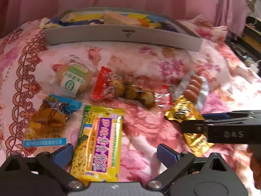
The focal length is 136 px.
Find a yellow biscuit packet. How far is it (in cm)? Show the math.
Position in the image: (100, 142)
Edge pixels: (77, 141), (120, 147)
Apparent span = √((120 − 77)² + (147 − 141)²) = 43 px
Physical span ≈ 5.0 cm
Depth = focal length × physical span ÷ apparent span = 136 × 5.0 ÷ 43 = 15.8 cm
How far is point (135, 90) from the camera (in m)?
0.208
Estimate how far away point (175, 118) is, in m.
0.205
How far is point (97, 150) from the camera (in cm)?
14.6
